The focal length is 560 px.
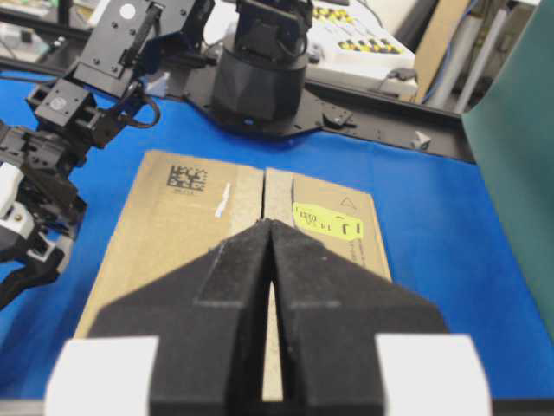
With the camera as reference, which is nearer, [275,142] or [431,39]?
[275,142]

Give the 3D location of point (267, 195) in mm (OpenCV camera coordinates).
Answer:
(-5, -16, 463)

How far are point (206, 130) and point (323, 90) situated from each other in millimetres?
274

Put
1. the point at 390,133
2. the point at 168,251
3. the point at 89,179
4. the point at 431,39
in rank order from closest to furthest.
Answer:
the point at 168,251 < the point at 89,179 < the point at 390,133 < the point at 431,39

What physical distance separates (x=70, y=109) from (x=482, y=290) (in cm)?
45.5

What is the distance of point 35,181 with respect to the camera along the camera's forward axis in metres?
0.37

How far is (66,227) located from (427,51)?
2556 mm

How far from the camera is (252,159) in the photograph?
71.8 centimetres

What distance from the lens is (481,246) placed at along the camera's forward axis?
0.68m

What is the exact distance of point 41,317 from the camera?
45.1 centimetres

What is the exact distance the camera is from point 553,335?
57.1 cm

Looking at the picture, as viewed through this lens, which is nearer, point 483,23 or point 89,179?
point 89,179

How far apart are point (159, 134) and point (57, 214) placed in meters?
0.33

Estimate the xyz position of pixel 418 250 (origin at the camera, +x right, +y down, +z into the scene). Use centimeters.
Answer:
(16.6, 4.0, 64.4)

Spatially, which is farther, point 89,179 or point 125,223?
point 89,179

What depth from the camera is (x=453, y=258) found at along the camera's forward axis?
2.117 ft

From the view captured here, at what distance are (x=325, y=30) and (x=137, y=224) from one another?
3.240 ft

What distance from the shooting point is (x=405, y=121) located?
929 millimetres

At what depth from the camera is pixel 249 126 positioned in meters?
0.74

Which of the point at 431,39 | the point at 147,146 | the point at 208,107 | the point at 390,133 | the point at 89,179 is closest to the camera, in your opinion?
the point at 89,179

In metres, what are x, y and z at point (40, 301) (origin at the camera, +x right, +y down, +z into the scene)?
(-0.193, 0.071, 0.465)

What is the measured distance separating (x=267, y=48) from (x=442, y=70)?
7.587 feet

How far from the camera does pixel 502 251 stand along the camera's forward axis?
26.75 inches
